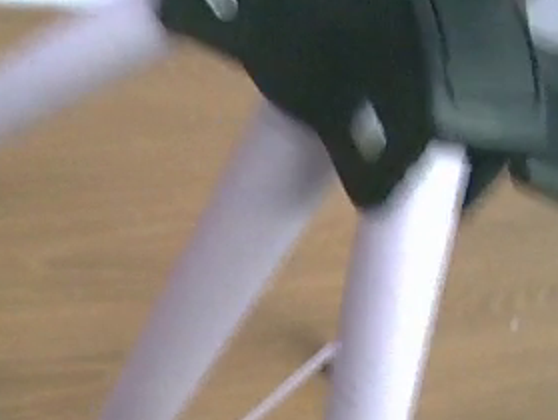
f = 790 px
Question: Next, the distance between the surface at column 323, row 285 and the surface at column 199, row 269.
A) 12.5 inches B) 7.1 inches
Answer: A)

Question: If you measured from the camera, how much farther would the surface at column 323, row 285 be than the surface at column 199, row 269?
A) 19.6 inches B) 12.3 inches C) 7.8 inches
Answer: B)

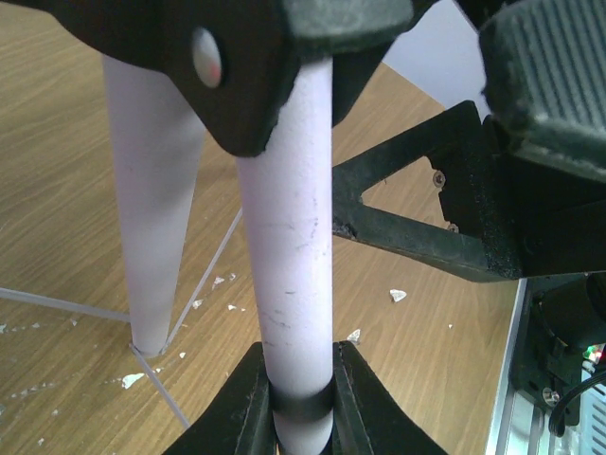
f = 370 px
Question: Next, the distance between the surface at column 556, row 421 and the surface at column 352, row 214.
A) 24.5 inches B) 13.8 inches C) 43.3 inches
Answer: B)

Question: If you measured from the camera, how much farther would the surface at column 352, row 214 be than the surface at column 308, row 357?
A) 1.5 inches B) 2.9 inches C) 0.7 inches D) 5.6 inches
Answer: A)

